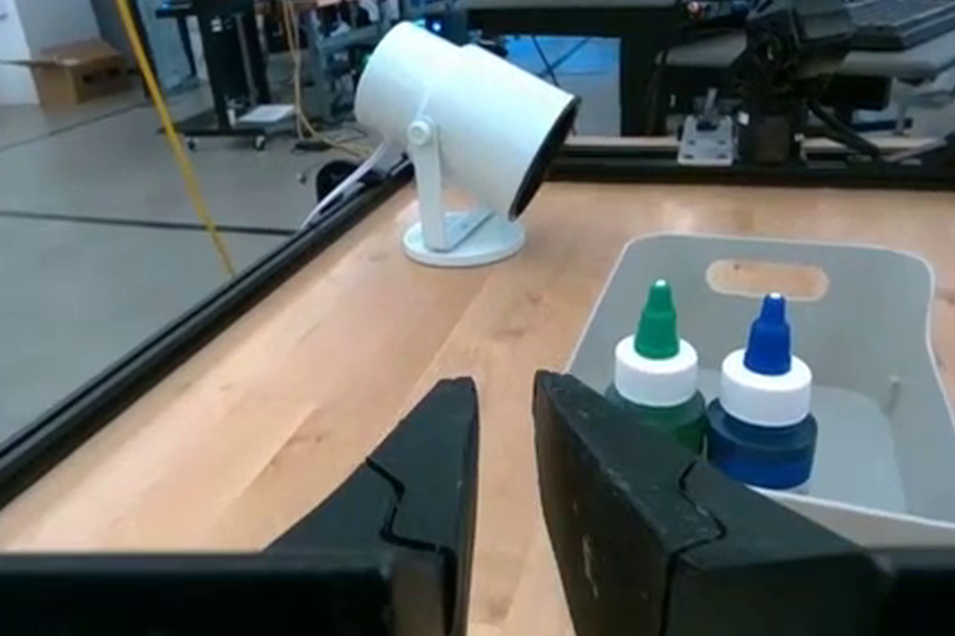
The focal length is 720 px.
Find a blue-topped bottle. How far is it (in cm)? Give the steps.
Location: (761, 413)
Opposite edges: (721, 392), (809, 392)
Size in the image = 809 - 721 = 88 px
True size ≈ 2.7 cm
Distance from the camera = focal length × true size / size in the image = 720 × 2.7 / 88 = 22.1 cm
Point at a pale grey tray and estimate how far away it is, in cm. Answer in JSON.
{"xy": [894, 490], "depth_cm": 30.6}
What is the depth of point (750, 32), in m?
0.640
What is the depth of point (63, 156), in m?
4.250
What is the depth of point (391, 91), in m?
0.544
